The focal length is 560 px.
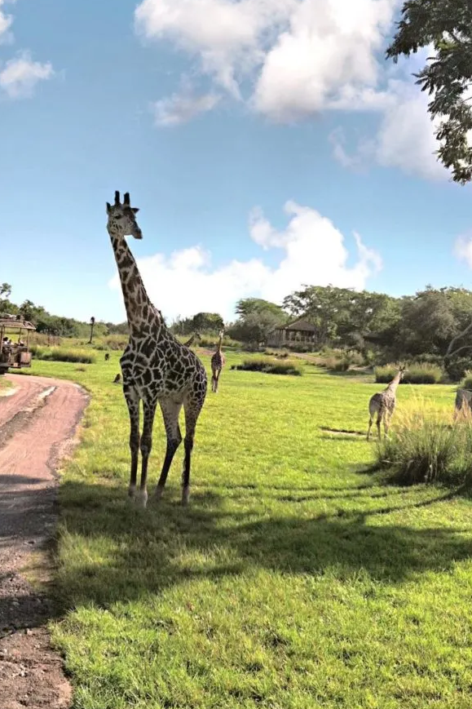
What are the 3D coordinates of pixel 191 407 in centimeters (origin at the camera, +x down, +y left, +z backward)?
(72, 60, -769)

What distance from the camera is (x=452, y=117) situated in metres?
10.2

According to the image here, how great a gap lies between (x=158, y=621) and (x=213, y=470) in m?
5.22

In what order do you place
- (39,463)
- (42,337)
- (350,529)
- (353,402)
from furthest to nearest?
(42,337), (353,402), (39,463), (350,529)

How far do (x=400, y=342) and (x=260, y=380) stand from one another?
28009 mm

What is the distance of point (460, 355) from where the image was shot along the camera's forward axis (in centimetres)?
4955

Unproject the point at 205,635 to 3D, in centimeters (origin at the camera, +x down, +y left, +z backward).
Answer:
(189, 20, -384)

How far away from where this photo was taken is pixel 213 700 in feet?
10.3

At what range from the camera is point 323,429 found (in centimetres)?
1456

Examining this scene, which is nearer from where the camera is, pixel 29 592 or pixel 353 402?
pixel 29 592

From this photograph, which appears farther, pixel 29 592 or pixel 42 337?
pixel 42 337

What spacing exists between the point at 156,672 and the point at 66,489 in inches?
172

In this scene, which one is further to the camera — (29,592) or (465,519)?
(465,519)

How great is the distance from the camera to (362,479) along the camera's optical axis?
30.5 ft

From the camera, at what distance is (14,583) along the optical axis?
4.56 m

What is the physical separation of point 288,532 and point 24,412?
380 inches

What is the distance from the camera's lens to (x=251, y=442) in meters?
12.0

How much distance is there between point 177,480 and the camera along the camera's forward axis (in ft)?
28.0

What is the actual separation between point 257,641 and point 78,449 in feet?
23.2

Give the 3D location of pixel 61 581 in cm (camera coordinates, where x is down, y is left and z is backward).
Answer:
(180, 139, -453)

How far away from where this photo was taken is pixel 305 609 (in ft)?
14.0

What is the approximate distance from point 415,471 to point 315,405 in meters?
10.8

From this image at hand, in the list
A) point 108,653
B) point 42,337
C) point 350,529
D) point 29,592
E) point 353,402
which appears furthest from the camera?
point 42,337
